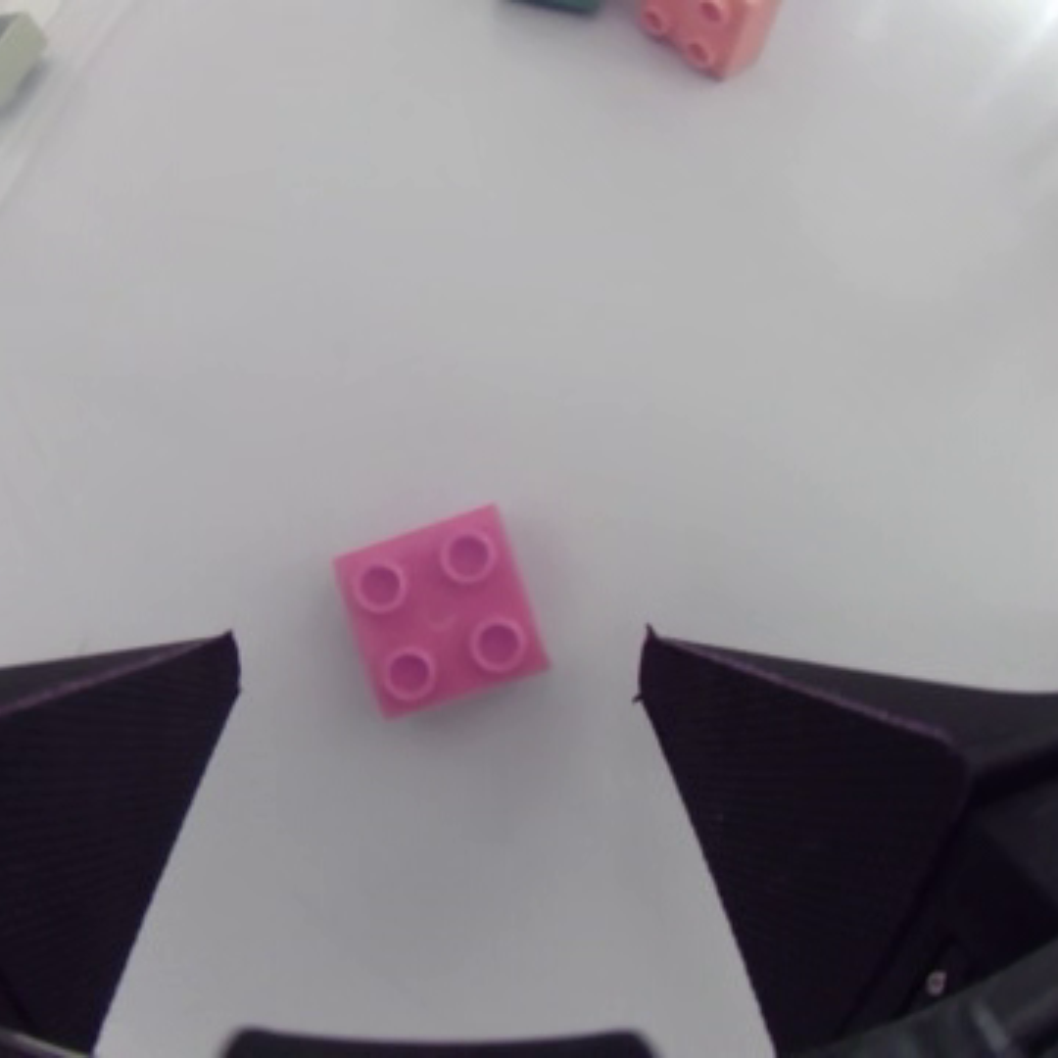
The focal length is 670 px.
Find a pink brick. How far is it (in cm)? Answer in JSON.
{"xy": [436, 598], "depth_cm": 11.6}
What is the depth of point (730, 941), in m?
0.114
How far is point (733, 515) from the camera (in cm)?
13.0
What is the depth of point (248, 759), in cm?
13.2
